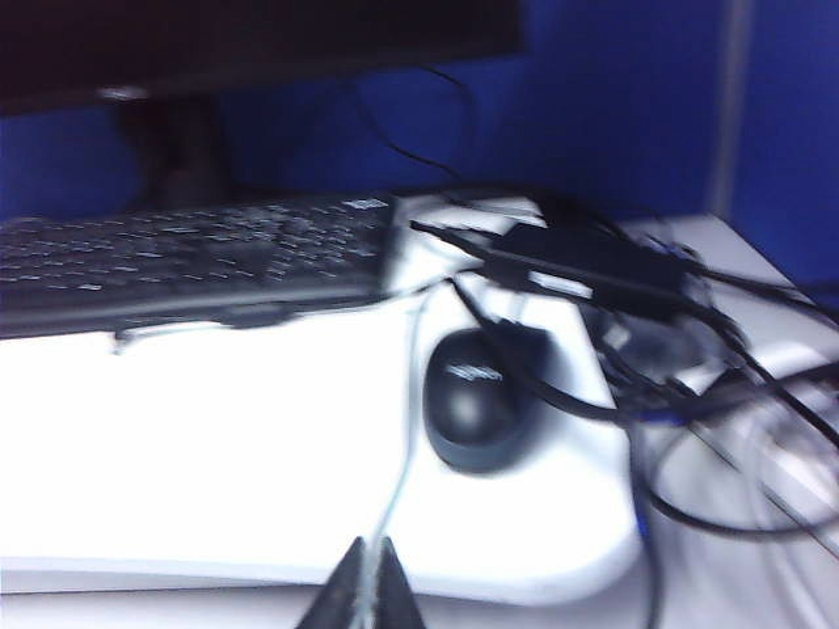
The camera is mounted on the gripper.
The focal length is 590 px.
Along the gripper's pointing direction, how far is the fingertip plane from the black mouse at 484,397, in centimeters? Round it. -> 14 cm.
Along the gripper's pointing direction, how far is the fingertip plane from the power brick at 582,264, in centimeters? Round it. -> 29 cm.
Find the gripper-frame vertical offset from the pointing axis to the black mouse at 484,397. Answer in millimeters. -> Down 84 mm.
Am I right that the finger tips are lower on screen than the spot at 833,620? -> No.
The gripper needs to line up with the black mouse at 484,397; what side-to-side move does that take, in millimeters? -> Right 31 mm.
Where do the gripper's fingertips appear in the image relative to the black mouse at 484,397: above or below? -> Below.
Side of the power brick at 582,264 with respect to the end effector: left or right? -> Right.
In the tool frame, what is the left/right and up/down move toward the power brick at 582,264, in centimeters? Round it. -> Right 10 cm / down 9 cm.
